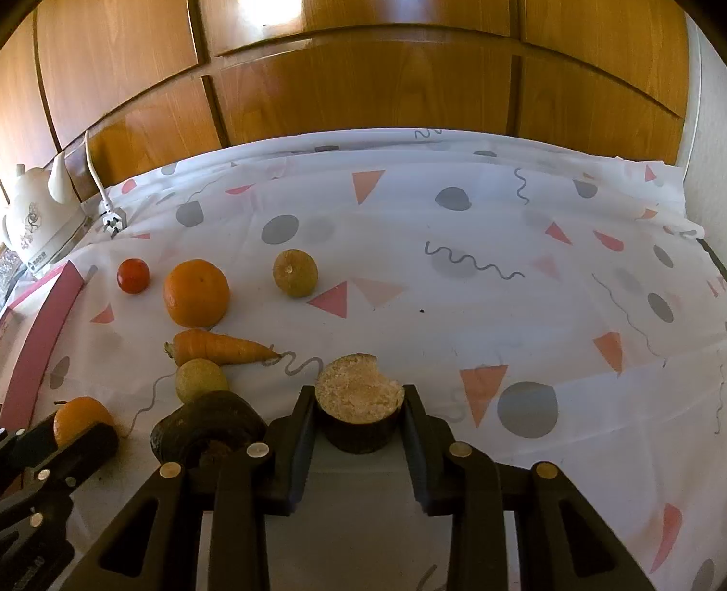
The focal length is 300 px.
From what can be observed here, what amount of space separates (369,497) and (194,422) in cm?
7.0

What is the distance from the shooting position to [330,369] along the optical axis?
0.110 m

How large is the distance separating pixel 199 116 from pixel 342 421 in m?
0.416

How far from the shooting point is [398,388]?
0.104 m

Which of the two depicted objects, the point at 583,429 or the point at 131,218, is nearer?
the point at 583,429

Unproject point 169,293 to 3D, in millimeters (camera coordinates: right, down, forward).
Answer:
(-108, -3, 140)

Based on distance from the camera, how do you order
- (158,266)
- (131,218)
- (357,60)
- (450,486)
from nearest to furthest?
(450,486) < (158,266) < (357,60) < (131,218)

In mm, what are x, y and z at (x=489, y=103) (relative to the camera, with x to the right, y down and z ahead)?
(157, -243, 290)

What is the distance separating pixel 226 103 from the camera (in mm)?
297

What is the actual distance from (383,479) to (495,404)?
5.7 centimetres

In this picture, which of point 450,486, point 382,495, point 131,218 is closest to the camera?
point 450,486

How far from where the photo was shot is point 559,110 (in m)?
0.273

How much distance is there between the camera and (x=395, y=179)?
0.221 m

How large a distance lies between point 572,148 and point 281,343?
446 millimetres

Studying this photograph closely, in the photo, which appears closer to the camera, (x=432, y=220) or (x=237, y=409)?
(x=237, y=409)

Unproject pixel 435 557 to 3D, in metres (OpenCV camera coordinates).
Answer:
(0.026, 0.092, 0.072)

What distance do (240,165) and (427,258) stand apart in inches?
10.44

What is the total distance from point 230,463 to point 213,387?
0.178ft

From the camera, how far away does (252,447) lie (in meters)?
0.074

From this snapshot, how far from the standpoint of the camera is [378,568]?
7.0 cm

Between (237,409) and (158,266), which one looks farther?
(158,266)

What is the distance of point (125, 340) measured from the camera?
14.8 cm

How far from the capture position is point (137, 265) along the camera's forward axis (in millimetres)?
176
